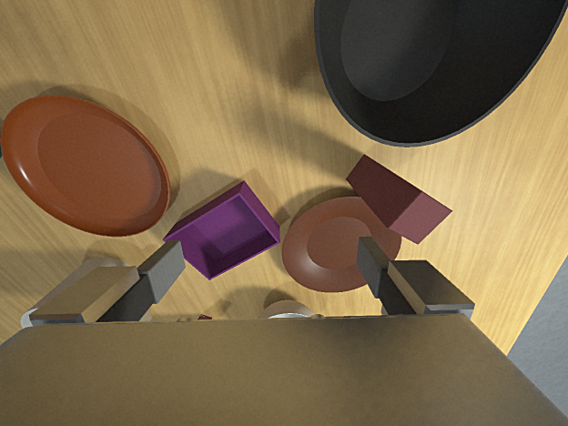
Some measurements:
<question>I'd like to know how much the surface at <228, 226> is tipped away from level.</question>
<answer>0°</answer>
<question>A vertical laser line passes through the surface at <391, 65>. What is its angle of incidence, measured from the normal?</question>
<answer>0°</answer>
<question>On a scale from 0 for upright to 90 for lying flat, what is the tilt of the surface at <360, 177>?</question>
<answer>0°</answer>
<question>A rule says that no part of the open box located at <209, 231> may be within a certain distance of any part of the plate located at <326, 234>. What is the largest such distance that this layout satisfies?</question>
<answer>0.8 cm</answer>
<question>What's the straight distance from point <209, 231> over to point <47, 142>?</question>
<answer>19.0 cm</answer>
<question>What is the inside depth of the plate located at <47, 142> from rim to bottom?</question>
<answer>1.6 cm</answer>
